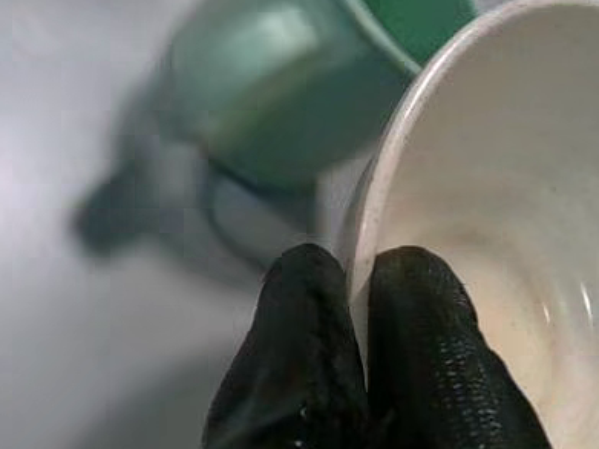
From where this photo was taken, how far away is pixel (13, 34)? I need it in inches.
7.3in.
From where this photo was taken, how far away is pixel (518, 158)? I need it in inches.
6.2in.
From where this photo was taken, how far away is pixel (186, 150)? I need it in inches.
8.3in.
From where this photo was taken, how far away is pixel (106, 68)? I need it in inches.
8.0in.
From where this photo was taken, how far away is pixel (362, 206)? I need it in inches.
3.5in.
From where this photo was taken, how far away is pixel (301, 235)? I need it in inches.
9.2in.
